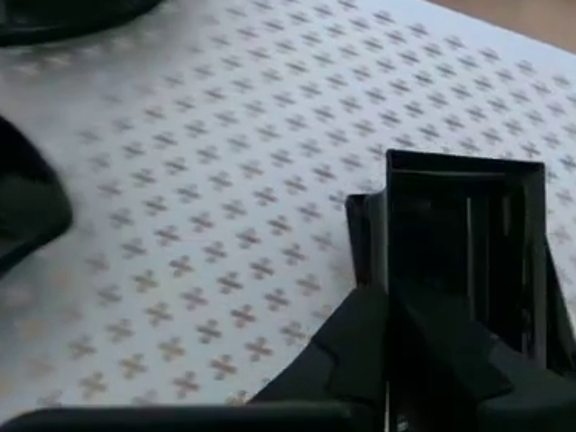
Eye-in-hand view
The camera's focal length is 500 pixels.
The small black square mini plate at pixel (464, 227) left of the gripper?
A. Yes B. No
B
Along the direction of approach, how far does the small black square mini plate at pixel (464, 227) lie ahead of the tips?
2.5 centimetres
